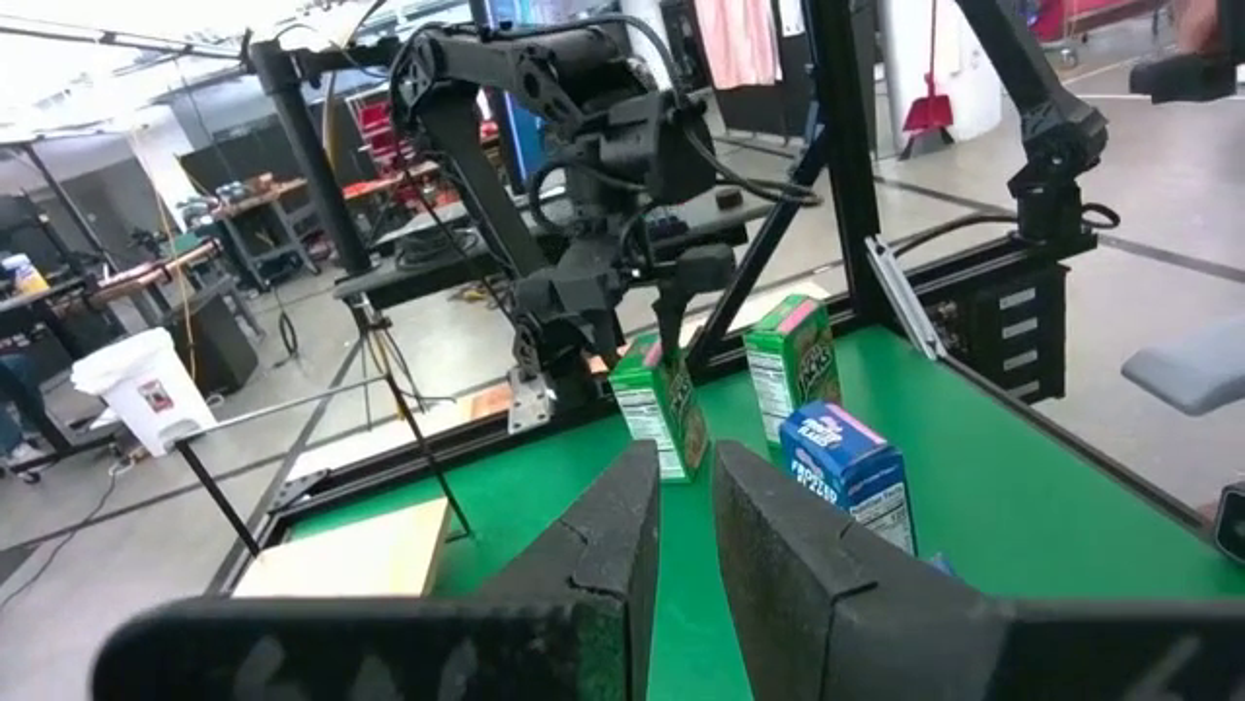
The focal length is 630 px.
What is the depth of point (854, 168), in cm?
67.4
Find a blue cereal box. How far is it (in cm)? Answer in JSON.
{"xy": [841, 458], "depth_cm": 35.6}
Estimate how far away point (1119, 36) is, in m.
4.241
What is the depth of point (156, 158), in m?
4.037
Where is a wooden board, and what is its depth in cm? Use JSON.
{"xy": [374, 557], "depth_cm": 54.0}
